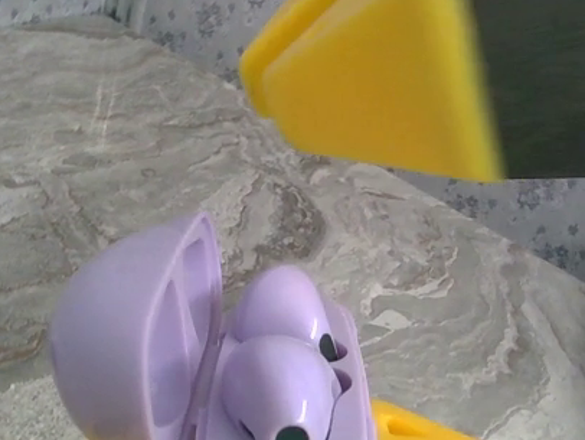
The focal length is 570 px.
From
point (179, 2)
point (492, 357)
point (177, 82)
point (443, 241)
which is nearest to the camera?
point (492, 357)

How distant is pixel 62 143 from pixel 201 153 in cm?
12.5

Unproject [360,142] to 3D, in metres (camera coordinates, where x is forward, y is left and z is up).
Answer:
(0.096, -0.011, 0.013)

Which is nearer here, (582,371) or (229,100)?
(582,371)

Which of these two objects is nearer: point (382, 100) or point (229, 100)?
point (382, 100)

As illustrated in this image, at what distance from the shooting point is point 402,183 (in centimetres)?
62.7

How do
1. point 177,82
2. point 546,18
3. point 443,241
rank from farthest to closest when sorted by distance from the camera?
point 177,82
point 443,241
point 546,18

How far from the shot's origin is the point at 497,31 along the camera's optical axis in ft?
0.261

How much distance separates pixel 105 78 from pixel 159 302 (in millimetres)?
583

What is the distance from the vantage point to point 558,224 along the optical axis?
0.658 m

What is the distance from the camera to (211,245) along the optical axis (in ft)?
0.290

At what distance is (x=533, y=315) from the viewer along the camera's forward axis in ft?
1.673

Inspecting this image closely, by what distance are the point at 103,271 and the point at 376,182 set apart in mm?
559

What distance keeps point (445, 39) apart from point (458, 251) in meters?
0.495

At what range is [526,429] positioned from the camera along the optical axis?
39.4 cm

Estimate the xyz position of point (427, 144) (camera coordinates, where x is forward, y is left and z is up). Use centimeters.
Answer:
(8.9, -2.1, 1.2)

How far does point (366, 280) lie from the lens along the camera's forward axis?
1.527 feet

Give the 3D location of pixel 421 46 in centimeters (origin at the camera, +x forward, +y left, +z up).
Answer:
(8.2, -1.8, 2.5)

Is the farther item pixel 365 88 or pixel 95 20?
pixel 95 20

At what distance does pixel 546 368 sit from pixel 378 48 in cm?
44.0

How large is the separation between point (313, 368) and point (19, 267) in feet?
1.119

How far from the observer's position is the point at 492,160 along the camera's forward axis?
8.7 centimetres

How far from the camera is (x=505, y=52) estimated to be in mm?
81
